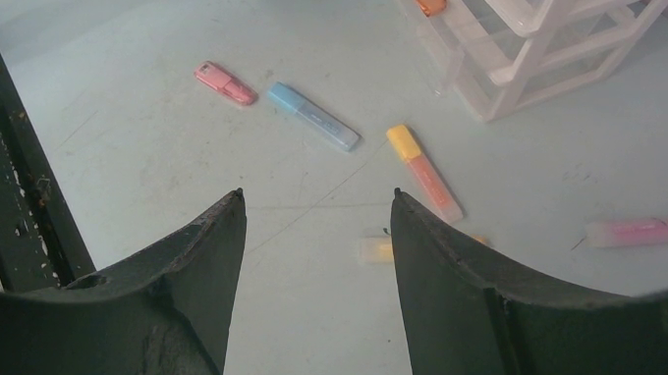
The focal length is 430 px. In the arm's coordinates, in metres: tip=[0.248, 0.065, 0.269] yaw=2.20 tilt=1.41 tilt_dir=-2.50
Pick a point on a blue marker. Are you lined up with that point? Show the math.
Blue marker: pixel (282, 93)
Spot straight below the gripper: (336, 318)
Error right in the image ≈ -0.056 m
Error up in the image ≈ 0.237 m
Image right, in the arm's axes = (cos(yaw), sin(yaw)) = (cos(2.20), sin(2.20)) = (-0.589, 0.808)
Image up, in the arm's axes = (-sin(yaw), cos(yaw)) = (-0.808, -0.589)
Move = error right · image right + error up · image up = -0.056 · (-0.589, 0.808) + 0.237 · (-0.808, -0.589) = (-0.159, -0.185) m
New position = tip + move = (0.248, 0.065) + (-0.159, -0.185) = (0.089, -0.120) m
Length of the move = √((-0.159)² + (-0.185)²) = 0.244 m
Lined up (within 0.02 m)? 0.244 ≥ 0.02, so no
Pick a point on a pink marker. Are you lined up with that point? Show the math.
Pink marker: pixel (209, 74)
Spot straight below the gripper: (336, 318)
Error right in the image ≈ -0.146 m
Error up in the image ≈ 0.274 m
Image right, in the arm's axes = (cos(yaw), sin(yaw)) = (cos(2.20), sin(2.20)) = (-0.589, 0.808)
Image up, in the arm's axes = (-sin(yaw), cos(yaw)) = (-0.808, -0.589)
Move = error right · image right + error up · image up = -0.146 · (-0.589, 0.808) + 0.274 · (-0.808, -0.589) = (-0.135, -0.279) m
New position = tip + move = (0.248, 0.065) + (-0.135, -0.279) = (0.113, -0.214) m
Length of the move = √((-0.135)² + (-0.279)²) = 0.310 m
Lined up (within 0.02 m)? 0.310 ≥ 0.02, so no
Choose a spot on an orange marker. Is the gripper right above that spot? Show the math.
Orange marker: pixel (400, 137)
Spot straight below the gripper: (336, 318)
Error right in the image ≈ 0.071 m
Error up in the image ≈ 0.175 m
Image right, in the arm's axes = (cos(yaw), sin(yaw)) = (cos(2.20), sin(2.20)) = (-0.589, 0.808)
Image up, in the arm's axes = (-sin(yaw), cos(yaw)) = (-0.808, -0.589)
Move = error right · image right + error up · image up = 0.071 · (-0.589, 0.808) + 0.175 · (-0.808, -0.589) = (-0.183, -0.046) m
New position = tip + move = (0.248, 0.065) + (-0.183, -0.046) = (0.065, 0.019) m
Length of the move = √((-0.183)² + (-0.046)²) = 0.189 m
Lined up (within 0.02 m)? 0.189 ≥ 0.02, so no
